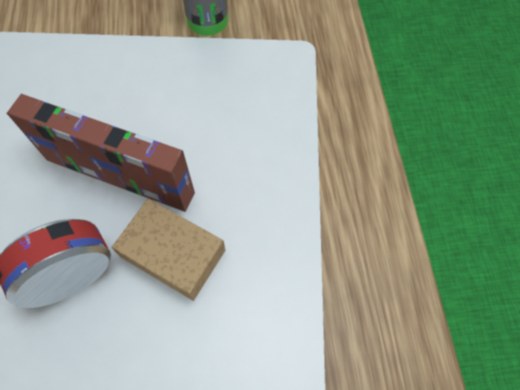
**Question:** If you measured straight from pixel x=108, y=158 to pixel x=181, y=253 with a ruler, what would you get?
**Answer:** 0.104 meters

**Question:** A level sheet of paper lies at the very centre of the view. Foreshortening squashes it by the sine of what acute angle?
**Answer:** 66°

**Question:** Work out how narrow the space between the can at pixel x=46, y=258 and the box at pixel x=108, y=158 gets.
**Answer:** 0.053 meters

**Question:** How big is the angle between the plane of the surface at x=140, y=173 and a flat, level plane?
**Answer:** 90°

